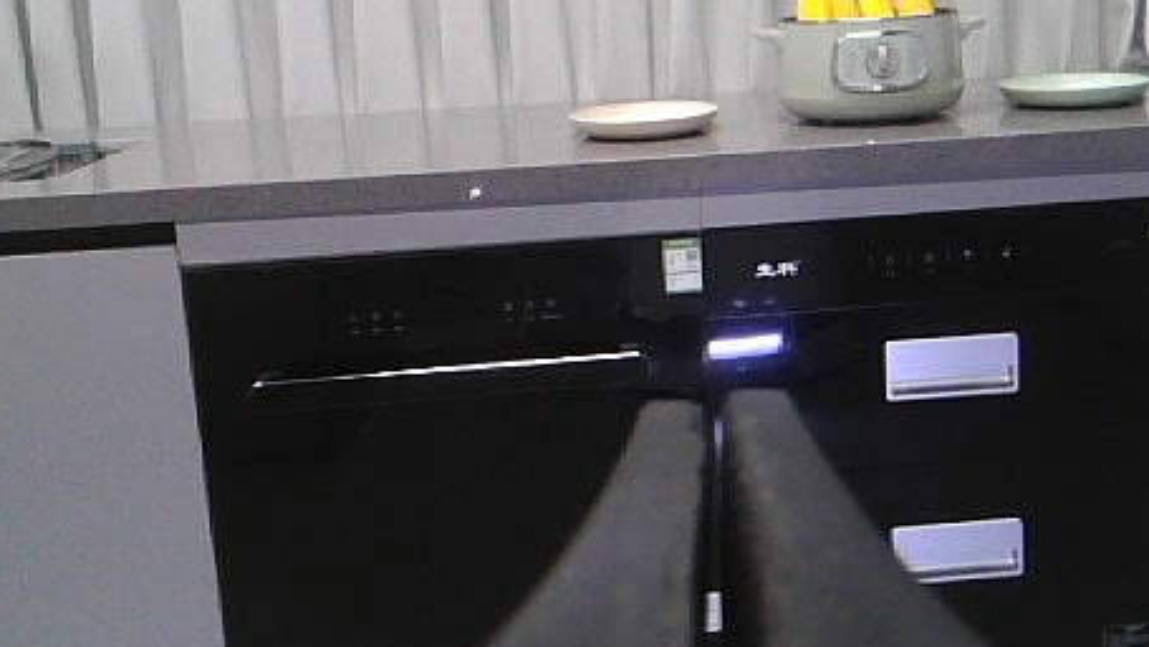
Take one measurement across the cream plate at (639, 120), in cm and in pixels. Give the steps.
Actual span ≈ 18.3 cm
Edge pixels: (569, 120), (713, 120)
Apparent span = 713 - 569 = 144 px
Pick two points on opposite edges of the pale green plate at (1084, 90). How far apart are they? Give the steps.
Actual span ≈ 17.9 cm
Edge pixels: (1001, 90), (1145, 90)
Apparent span = 1145 - 1001 = 144 px
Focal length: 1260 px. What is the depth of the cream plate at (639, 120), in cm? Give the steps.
Distance from the camera = focal length × actual span / apparent span = 1260 × 18.3 / 144 = 160.1 cm
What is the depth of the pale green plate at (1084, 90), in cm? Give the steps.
Distance from the camera = focal length × actual span / apparent span = 1260 × 17.9 / 144 = 156.6 cm
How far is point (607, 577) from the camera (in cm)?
8.6
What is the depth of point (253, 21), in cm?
202.9
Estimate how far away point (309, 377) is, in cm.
143.7
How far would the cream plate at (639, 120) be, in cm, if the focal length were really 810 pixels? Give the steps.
Distance from the camera = focal length × actual span / apparent span = 810 × 18.3 / 144 = 102.9 cm
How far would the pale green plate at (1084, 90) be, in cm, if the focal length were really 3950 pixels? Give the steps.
Distance from the camera = focal length × actual span / apparent span = 3950 × 17.9 / 144 = 491.0 cm
